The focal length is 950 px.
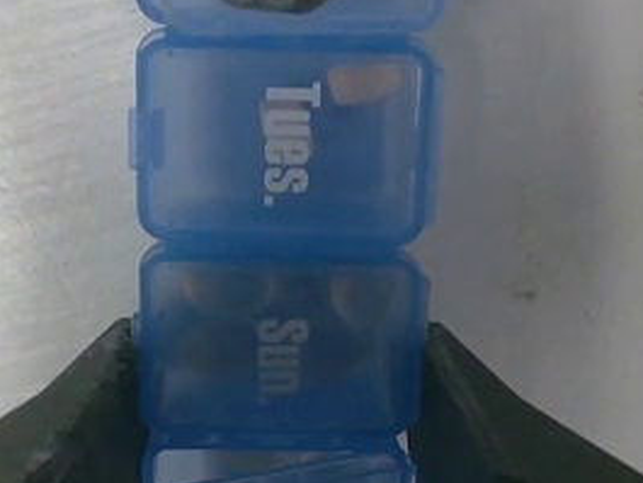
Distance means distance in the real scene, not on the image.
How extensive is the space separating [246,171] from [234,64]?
0.045ft

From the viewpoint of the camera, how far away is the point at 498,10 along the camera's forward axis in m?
0.140

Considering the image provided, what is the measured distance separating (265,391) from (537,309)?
0.050m

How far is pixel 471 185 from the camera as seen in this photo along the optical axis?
14.8 centimetres

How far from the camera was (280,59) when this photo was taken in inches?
4.72

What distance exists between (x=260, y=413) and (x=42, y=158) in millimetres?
52

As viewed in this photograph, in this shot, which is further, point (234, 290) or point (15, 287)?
point (15, 287)

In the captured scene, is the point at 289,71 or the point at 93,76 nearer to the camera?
the point at 289,71

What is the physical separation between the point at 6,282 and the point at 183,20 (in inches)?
2.20

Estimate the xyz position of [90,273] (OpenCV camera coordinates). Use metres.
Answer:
(-0.037, 0.005, 0.149)

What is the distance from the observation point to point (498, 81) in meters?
0.143

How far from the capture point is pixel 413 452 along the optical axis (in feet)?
0.463

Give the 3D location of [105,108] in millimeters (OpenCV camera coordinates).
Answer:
(-33, -20, 142)

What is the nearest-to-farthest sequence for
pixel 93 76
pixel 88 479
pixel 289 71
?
pixel 88 479 < pixel 289 71 < pixel 93 76

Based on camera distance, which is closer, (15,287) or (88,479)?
(88,479)

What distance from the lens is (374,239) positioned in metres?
0.126

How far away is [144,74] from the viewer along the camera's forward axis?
0.120 m

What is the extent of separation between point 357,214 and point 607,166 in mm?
46

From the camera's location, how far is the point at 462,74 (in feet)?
0.468

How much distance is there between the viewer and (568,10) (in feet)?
0.462

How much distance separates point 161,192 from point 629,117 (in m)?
0.073

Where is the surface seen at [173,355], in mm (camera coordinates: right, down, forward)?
(-20, 15, 128)

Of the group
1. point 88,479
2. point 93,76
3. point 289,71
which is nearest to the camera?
point 88,479
